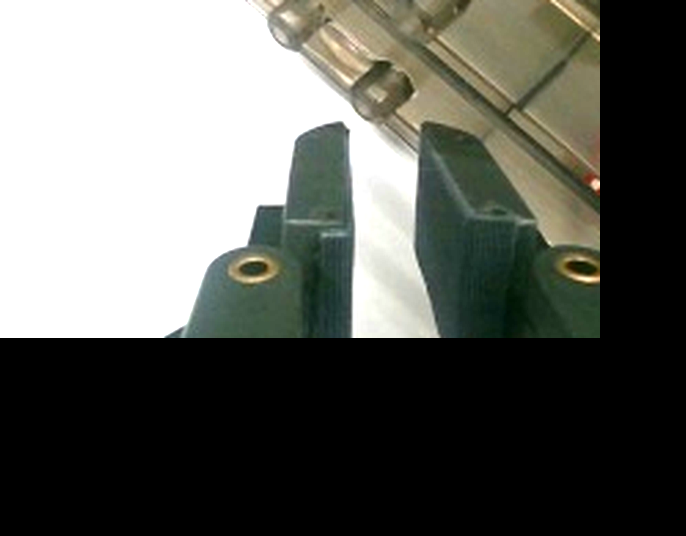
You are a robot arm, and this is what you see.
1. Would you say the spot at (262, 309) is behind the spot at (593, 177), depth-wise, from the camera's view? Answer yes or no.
No
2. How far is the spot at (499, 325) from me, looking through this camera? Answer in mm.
About 73mm.
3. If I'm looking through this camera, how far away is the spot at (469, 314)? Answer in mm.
That's 73mm.
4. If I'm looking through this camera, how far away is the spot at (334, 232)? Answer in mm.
The camera is 72mm from the spot at (334, 232).
